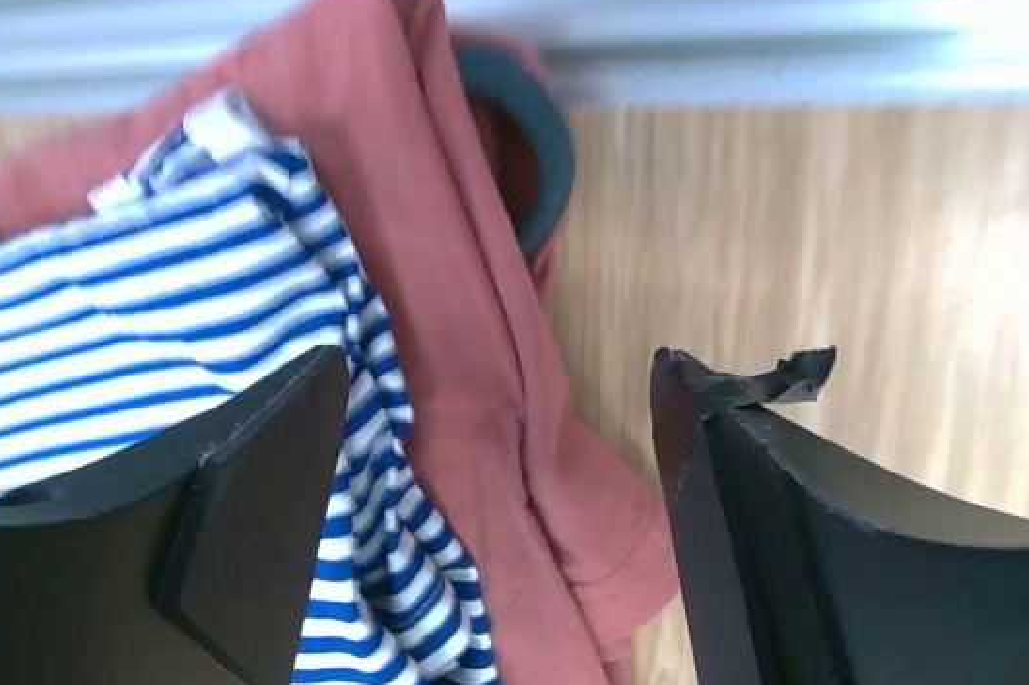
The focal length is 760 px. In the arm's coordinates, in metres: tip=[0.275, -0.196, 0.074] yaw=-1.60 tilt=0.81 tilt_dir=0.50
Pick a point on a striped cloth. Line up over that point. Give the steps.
Striped cloth: pixel (55, 346)
Going straight down, the gripper lands at: (612, 306)
Gap right in the image ~ -0.140 m
Gap up in the image ~ -0.014 m
Image right, in the arm's axes = (cos(yaw), sin(yaw)) = (cos(-1.60), sin(-1.60)) = (-0.029, -1.000)
Image up, in the arm's axes = (-sin(yaw), cos(yaw)) = (1.000, -0.029)
Move = gap right * image right + gap up * image up = -0.140 * (-0.029, -1.000) + (-0.014) * (1.000, -0.029) = (-0.010, 0.140) m
Target = tip + move = (0.275, -0.196) + (-0.010, 0.140) = (0.265, -0.056) m
Distance to move = sqrt((-0.010)**2 + 0.140**2) = 0.140 m
Lined up to begin with (within 0.02 m)? 0.140 >= 0.02, so no
